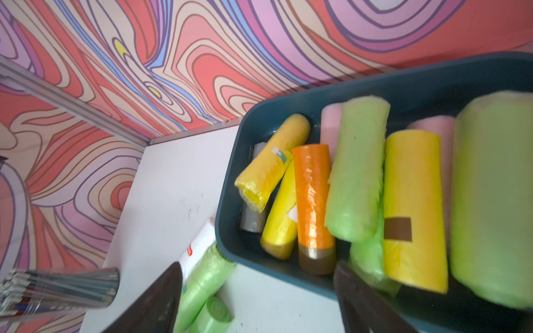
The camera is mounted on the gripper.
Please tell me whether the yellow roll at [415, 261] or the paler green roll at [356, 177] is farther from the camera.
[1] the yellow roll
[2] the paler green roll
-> [2] the paler green roll
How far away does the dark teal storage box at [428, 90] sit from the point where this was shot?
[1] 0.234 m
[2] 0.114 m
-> [1] 0.234 m
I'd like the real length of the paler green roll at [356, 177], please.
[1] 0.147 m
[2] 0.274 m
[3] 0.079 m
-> [1] 0.147 m
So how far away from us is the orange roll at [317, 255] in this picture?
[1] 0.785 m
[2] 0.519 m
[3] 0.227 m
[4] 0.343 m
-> [3] 0.227 m
